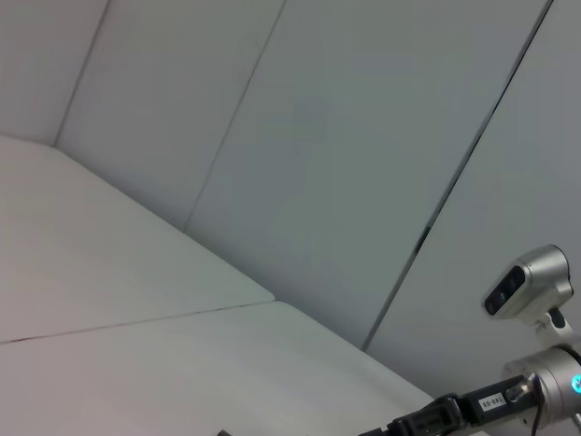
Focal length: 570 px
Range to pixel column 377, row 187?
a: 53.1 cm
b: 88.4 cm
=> b
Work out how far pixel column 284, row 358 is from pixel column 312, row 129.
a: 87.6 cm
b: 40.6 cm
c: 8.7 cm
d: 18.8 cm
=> b
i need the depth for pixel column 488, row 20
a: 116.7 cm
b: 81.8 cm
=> b
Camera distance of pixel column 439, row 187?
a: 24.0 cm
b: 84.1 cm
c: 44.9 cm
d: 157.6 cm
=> b
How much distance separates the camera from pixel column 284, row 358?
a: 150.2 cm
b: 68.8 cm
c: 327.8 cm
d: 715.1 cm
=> b
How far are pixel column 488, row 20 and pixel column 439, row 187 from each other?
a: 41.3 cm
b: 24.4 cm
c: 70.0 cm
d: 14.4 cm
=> b
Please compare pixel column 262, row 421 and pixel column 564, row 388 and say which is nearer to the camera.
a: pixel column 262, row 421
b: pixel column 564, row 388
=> b
